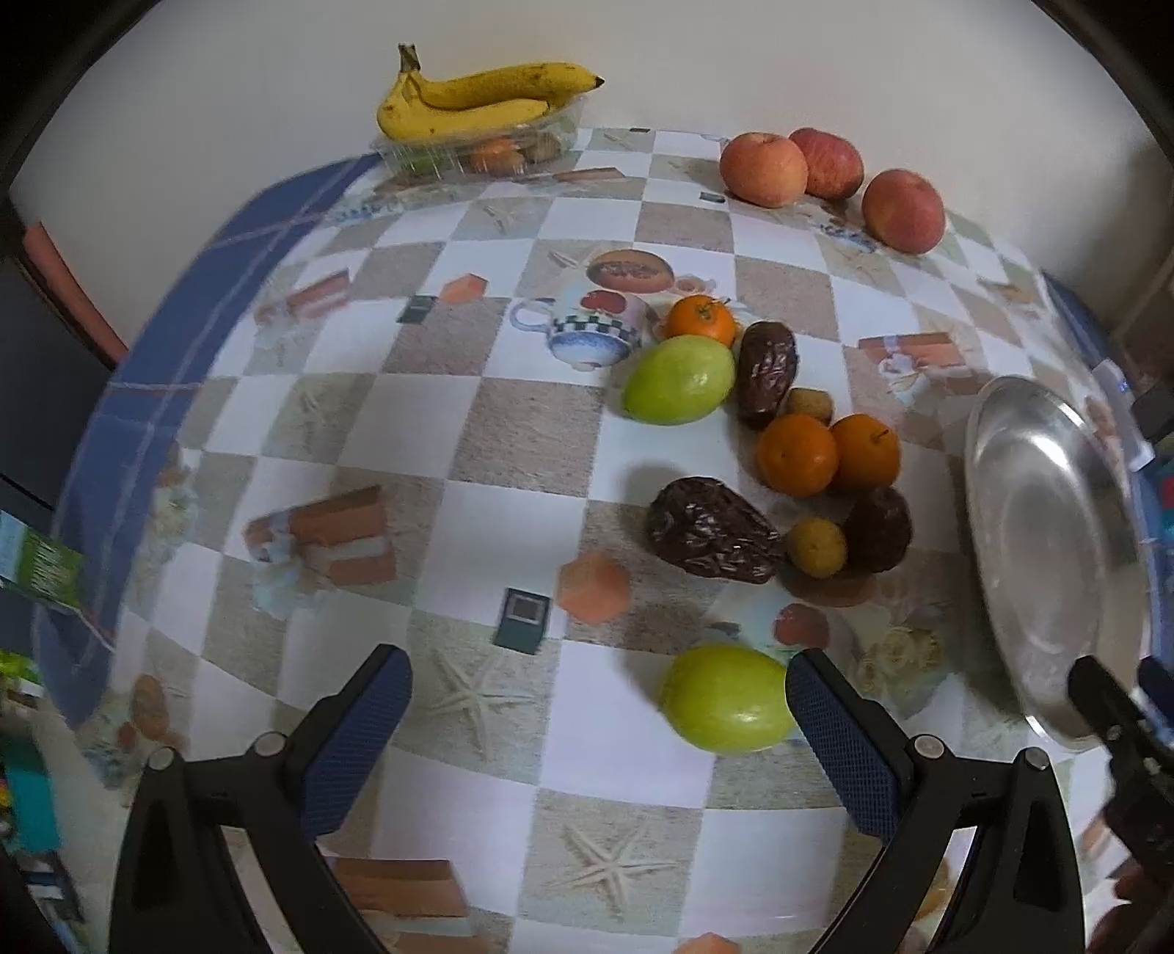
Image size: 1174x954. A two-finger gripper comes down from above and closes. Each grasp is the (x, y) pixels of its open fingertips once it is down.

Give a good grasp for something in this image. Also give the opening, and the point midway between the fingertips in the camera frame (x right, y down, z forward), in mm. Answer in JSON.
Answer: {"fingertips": [[646, 344], [710, 461]], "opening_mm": 71, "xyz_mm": [38, -55, 202]}

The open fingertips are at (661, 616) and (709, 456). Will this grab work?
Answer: Yes

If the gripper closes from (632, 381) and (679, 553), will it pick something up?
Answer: No

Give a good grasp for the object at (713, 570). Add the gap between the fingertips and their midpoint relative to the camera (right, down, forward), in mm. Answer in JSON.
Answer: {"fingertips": [[701, 606], [721, 476]], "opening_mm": 57, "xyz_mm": [48, 9, 178]}

